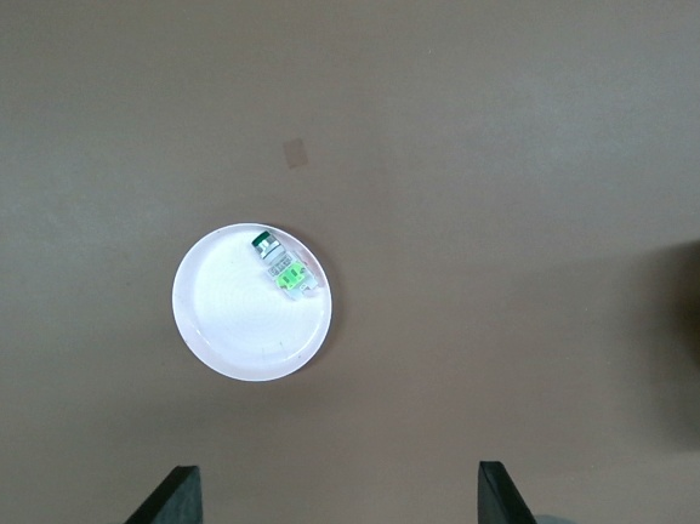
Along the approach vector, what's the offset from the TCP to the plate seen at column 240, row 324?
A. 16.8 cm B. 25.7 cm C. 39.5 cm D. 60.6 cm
C.
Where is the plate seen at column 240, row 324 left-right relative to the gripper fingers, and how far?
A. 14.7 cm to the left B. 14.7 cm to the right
A.
